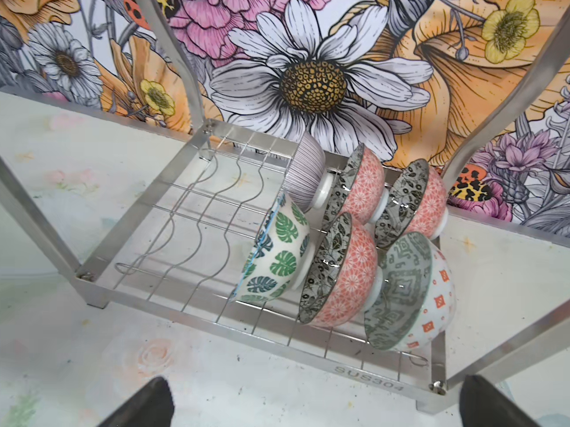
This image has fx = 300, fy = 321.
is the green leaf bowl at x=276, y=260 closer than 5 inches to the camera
no
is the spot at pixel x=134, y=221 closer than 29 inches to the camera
yes
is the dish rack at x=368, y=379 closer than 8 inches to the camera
no
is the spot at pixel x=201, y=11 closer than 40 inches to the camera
yes
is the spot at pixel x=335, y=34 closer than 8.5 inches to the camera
no
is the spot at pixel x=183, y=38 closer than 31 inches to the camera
yes
